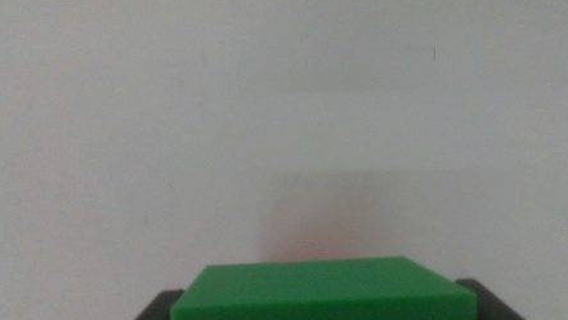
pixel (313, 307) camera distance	4.2 in
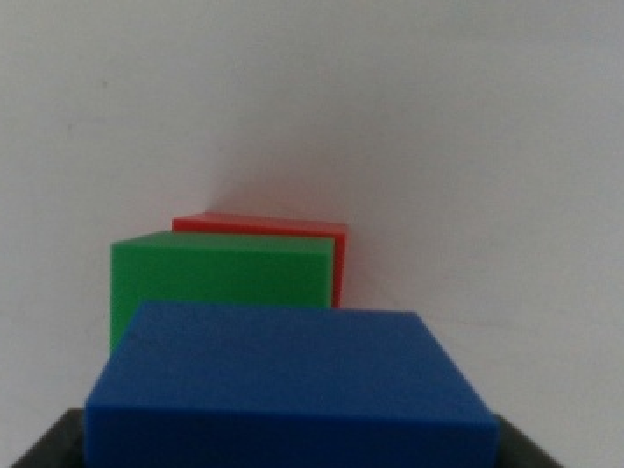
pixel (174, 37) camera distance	10.7 in
